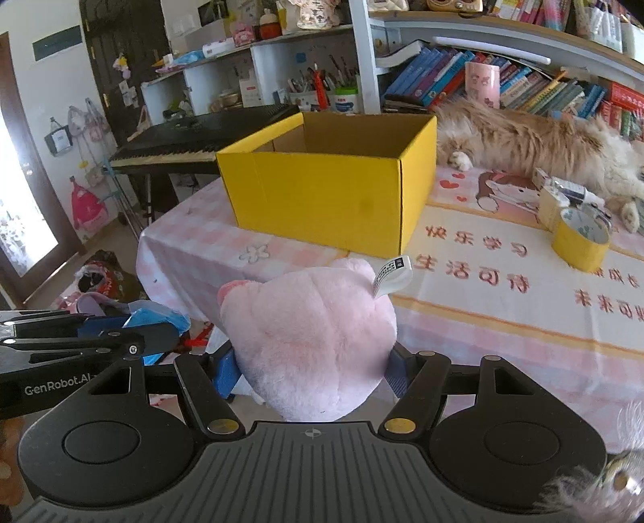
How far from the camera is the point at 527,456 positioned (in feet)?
0.125

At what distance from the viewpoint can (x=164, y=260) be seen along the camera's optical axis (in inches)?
18.93

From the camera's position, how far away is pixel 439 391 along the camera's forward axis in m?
0.069

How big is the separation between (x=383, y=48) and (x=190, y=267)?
2.721 feet

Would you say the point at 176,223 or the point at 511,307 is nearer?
the point at 511,307

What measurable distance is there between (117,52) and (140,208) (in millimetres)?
1405

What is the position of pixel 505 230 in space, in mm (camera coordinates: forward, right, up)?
(335, 256, 49)

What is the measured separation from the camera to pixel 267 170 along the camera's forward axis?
0.326m

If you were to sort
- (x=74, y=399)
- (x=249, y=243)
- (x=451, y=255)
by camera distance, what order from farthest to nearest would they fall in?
(x=249, y=243) → (x=451, y=255) → (x=74, y=399)

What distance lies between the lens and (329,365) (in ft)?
0.338

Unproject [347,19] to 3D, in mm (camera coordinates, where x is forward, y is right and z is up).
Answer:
(621, 103, 688)

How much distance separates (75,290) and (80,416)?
1.288 m

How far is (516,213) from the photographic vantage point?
35.9 cm

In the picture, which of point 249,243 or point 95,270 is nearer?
point 249,243

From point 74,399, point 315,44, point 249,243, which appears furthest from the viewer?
point 315,44

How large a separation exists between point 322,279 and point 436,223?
11.88 inches

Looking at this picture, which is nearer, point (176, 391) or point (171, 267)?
point (176, 391)

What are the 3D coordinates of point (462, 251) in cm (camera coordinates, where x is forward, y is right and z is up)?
(31.6, 17.4, 1.9)

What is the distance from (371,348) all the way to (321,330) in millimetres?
20

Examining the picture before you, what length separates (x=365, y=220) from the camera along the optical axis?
305 mm

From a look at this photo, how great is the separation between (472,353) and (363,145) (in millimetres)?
360

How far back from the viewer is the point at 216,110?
1.135 m

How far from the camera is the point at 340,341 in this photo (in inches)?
4.11
